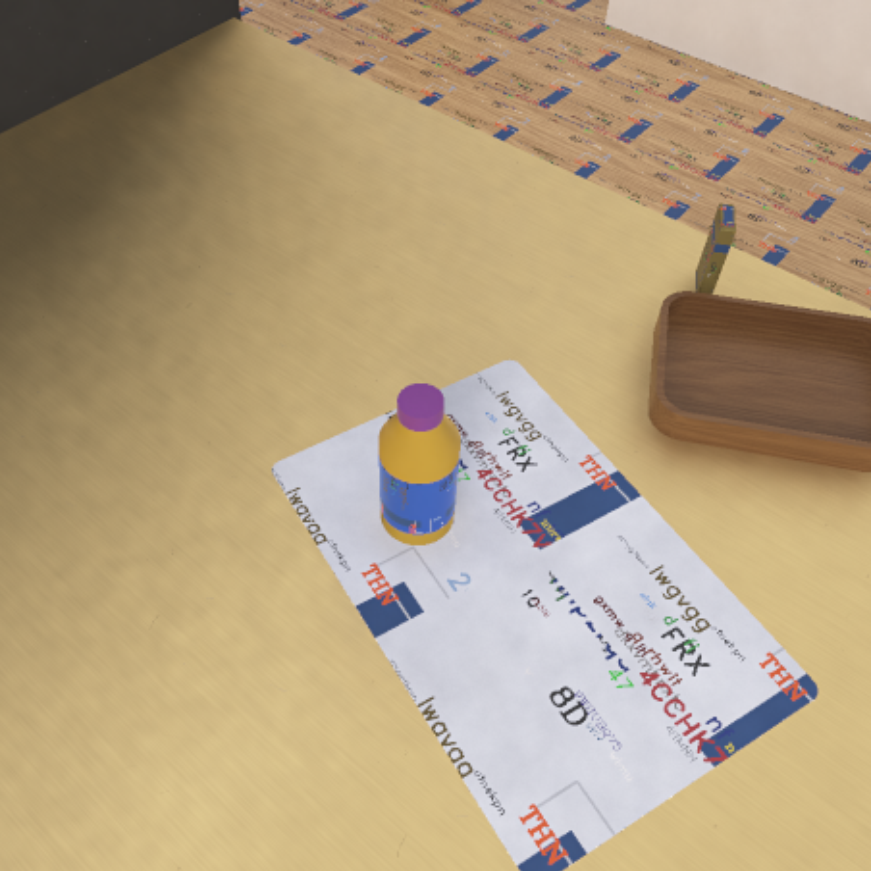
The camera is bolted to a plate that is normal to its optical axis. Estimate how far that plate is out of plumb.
about 51 deg

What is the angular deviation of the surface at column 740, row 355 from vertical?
about 90 deg

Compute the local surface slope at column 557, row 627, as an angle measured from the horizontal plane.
about 0 deg

